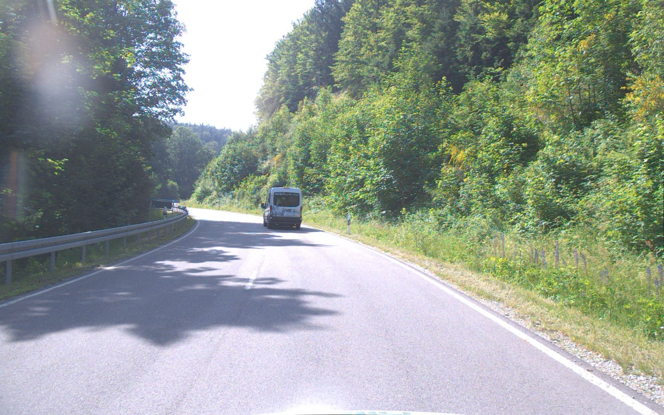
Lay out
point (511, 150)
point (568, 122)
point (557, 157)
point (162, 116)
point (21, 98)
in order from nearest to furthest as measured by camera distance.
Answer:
point (21, 98)
point (557, 157)
point (568, 122)
point (511, 150)
point (162, 116)

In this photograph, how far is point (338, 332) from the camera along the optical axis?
6.98 m

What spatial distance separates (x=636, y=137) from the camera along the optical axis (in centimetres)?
1649

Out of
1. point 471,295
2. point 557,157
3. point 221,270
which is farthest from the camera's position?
point 557,157

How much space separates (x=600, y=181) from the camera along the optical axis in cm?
1668

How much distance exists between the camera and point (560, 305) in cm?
956

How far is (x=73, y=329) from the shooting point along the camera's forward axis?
22.9ft

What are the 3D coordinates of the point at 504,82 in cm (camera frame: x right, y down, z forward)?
(1151, -799, 3853)

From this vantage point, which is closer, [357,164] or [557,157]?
[557,157]

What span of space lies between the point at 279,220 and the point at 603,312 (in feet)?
79.5

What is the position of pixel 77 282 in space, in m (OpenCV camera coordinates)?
(-5.21, 1.49, 11.21)

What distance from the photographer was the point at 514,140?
23.6m

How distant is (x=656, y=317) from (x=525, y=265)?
5307mm

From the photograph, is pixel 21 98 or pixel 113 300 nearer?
pixel 113 300

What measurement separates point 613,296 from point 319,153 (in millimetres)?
50690

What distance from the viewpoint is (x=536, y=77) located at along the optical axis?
22.2 m

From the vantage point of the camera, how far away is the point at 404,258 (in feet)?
54.6

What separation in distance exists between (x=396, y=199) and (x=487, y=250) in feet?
59.8

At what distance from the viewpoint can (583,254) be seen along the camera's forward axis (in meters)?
11.7

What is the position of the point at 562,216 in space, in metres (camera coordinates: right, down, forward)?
(6.54, 0.34, 16.21)

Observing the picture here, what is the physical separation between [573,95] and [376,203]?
1317 cm

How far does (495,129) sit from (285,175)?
181 feet

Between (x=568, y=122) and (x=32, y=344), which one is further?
(x=568, y=122)
